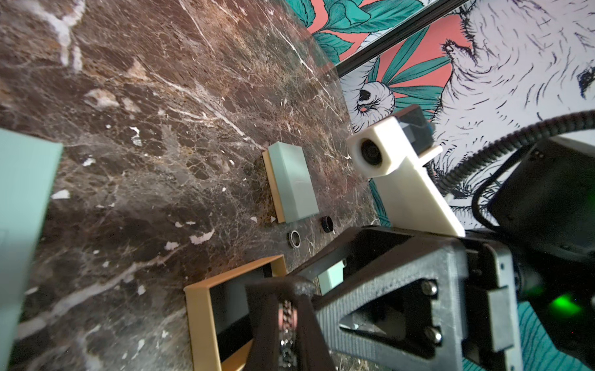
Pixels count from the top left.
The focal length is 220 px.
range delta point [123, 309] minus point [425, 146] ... -4.1 centimeters
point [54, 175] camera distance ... 8.3 centimeters
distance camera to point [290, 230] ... 25.5 centimeters
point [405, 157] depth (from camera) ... 14.4 centimeters
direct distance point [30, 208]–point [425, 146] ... 19.9 centimeters
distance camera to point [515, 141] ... 13.7 centimeters
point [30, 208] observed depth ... 7.5 centimeters
